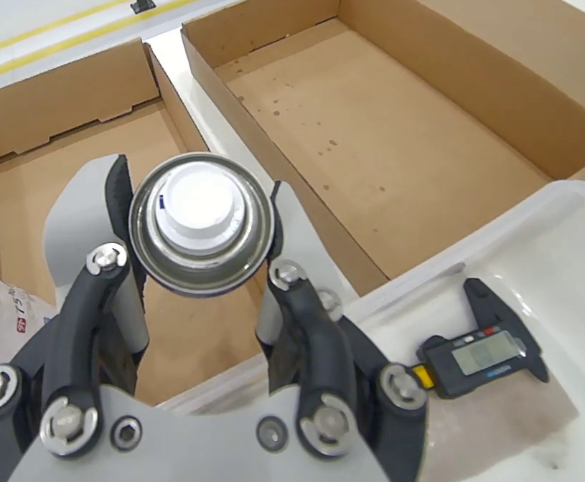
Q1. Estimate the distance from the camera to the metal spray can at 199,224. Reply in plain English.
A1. Maybe 9.5 cm.

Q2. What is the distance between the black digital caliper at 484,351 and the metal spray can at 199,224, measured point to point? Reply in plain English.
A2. Approximately 22.3 cm.

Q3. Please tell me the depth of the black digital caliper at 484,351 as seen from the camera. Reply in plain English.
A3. The camera is 25.0 cm from the black digital caliper at 484,351.

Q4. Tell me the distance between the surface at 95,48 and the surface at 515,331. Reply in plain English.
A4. It's about 210.9 cm.

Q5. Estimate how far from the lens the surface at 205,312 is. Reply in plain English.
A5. The surface at 205,312 sits about 25.9 cm away.

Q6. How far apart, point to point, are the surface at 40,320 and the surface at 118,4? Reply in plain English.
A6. Around 234.6 cm.

